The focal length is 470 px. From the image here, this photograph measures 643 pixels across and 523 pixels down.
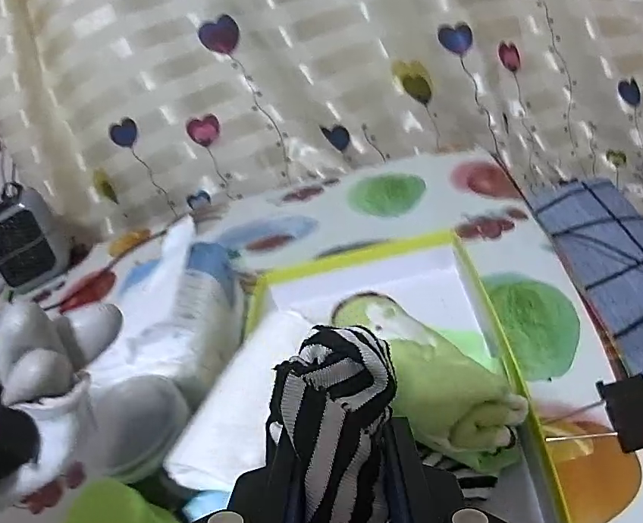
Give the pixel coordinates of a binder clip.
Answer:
(632,413)

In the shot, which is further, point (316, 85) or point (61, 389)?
point (316, 85)

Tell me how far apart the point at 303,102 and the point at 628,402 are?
1.897ft

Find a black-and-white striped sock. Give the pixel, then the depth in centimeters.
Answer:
(337, 413), 10.1 centimeters

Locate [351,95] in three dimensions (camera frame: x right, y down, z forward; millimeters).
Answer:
(41, -241, 645)

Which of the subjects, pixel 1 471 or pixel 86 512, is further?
pixel 86 512

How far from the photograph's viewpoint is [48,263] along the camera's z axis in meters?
0.57

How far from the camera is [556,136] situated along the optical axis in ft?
2.16

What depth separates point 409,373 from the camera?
19.6cm

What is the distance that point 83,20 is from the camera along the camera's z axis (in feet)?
1.82

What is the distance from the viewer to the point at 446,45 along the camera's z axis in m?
0.55

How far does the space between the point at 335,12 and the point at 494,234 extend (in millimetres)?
401

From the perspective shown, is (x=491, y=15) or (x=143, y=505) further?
(x=491, y=15)

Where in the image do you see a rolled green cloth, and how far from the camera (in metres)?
(443, 382), 0.184 metres

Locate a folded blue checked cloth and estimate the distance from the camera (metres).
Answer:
[632, 269], 0.522 metres

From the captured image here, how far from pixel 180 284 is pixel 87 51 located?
524 mm

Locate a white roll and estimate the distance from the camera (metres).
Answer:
(253, 405), 0.191 metres

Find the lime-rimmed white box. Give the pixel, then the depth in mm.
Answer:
[382,284], 353 mm

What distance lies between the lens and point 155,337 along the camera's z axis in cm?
25.8

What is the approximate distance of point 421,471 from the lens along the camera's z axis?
92 mm

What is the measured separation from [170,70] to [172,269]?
1.494 feet

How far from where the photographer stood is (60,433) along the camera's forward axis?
0.12m

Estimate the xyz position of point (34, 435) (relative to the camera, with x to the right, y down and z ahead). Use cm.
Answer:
(-9.2, 5.2, 12.0)
